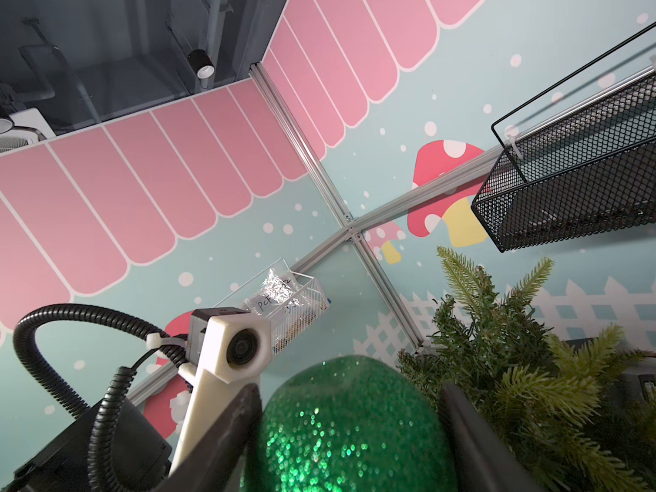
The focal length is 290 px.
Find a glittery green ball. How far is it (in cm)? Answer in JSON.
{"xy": [348, 446], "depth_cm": 6.7}
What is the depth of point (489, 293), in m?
0.238
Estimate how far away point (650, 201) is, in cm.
27.8
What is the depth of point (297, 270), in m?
0.806
